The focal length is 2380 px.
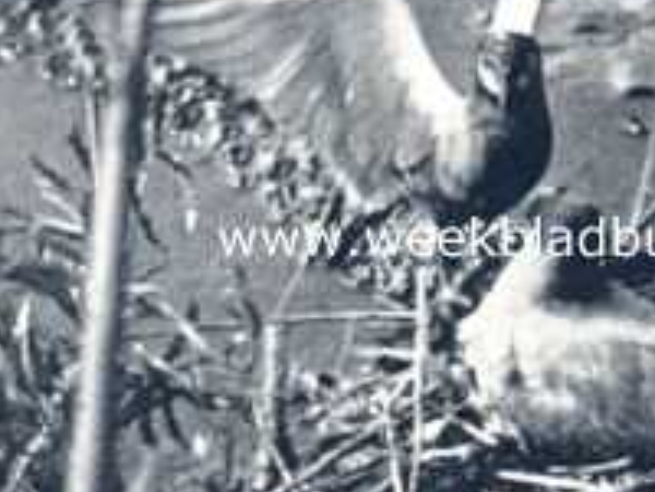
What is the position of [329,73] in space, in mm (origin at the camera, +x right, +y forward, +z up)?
(3, 3782, 273)

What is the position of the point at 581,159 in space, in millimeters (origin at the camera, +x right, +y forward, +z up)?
(396, 3702, 136)

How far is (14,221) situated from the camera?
3877 mm

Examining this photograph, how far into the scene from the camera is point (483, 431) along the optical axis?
365 centimetres

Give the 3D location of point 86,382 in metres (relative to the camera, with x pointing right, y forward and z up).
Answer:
(-0.37, 3.74, -0.21)

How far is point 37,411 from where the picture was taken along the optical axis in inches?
151

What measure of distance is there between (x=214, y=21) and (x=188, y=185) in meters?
0.27

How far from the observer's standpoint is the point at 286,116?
382 centimetres

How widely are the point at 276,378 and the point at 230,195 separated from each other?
308mm

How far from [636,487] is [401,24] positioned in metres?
0.82

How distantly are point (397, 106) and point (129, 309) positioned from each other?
21.0 inches

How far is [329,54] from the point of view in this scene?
378 cm

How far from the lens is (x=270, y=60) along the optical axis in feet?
12.5

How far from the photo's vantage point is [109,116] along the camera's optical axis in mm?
3804

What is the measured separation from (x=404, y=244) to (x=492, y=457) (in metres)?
0.37

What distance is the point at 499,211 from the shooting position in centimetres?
372

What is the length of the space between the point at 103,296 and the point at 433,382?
1.75 feet

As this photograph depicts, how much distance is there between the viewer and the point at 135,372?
381 cm
